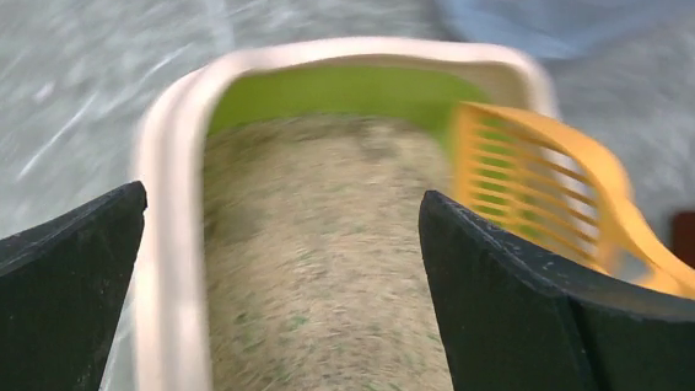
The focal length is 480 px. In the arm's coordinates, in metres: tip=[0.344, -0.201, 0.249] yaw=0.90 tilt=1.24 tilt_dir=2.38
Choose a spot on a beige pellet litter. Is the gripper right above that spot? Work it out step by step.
Beige pellet litter: pixel (324, 342)
Spot straight below the gripper: (215, 261)
Offset right in the image ≈ 0.082 m
Offset up in the image ≈ -0.054 m
Image right, in the arm's axes = (cos(yaw), sin(yaw)) = (cos(0.90), sin(0.90)) = (0.622, 0.783)
Image up, in the arm's axes = (-sin(yaw), cos(yaw)) = (-0.783, 0.622)
Move = offset right × image right + offset up × image up = 0.082 × (0.622, 0.783) + (-0.054) × (-0.783, 0.622) = (0.093, 0.031) m
New position = tip + move = (0.344, -0.201) + (0.093, 0.031) = (0.437, -0.170) m
Length of the move = √(0.093² + 0.031²) = 0.098 m
Lined up (within 0.02 m)? 0.098 ≥ 0.02, so no
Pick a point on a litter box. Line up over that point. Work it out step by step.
Litter box: pixel (409, 80)
Spot straight below the gripper: (215, 261)
Offset right in the image ≈ 0.132 m
Offset up in the image ≈ 0.136 m
Image right, in the arm's axes = (cos(yaw), sin(yaw)) = (cos(0.90), sin(0.90)) = (0.622, 0.783)
Image up, in the arm's axes = (-sin(yaw), cos(yaw)) = (-0.783, 0.622)
Move = offset right × image right + offset up × image up = 0.132 × (0.622, 0.783) + 0.136 × (-0.783, 0.622) = (-0.024, 0.188) m
New position = tip + move = (0.344, -0.201) + (-0.024, 0.188) = (0.320, -0.013) m
Length of the move = √((-0.024)² + 0.188²) = 0.190 m
Lined up already (within 0.02 m)? 0.190 ≥ 0.02, so no
